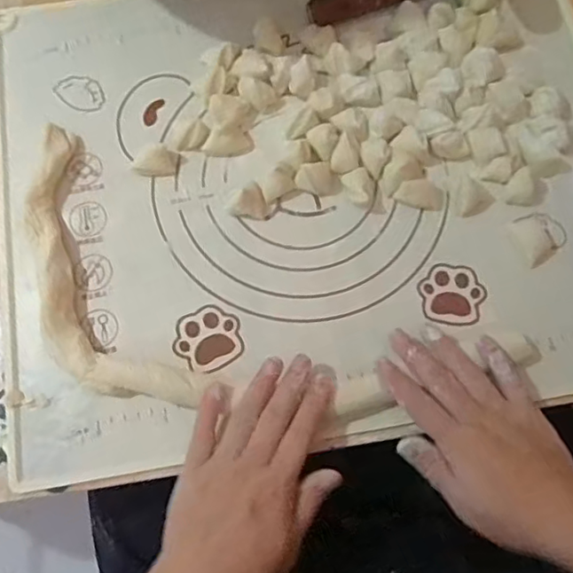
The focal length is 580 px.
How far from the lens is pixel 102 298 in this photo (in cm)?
44.2

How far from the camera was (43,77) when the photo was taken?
0.491 m

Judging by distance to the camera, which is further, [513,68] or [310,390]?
[513,68]

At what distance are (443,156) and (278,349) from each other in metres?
0.205

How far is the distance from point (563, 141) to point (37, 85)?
0.432 metres

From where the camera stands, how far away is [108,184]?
0.467 metres

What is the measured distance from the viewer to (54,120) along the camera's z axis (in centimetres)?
48.1

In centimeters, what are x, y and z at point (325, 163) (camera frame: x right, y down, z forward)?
(3.0, -9.6, 45.6)

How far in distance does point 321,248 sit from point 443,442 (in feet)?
0.546

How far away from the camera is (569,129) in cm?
46.9

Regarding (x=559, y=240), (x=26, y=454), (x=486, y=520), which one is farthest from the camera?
(x=559, y=240)

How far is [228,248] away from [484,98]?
24.3 centimetres

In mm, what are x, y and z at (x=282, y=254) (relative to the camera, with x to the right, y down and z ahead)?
(-3, -25, 453)

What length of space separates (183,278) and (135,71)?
190mm

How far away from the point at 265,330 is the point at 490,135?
23.8 cm

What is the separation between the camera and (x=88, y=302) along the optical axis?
44.0 centimetres

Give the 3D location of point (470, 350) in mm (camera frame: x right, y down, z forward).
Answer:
(132, 46, 421)

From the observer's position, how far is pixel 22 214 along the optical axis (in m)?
0.447

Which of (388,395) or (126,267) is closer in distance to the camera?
(388,395)

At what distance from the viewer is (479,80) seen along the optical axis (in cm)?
47.2

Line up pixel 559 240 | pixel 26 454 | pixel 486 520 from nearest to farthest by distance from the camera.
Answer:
pixel 486 520, pixel 26 454, pixel 559 240

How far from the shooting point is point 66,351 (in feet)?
1.352

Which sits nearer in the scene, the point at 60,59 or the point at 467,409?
the point at 467,409
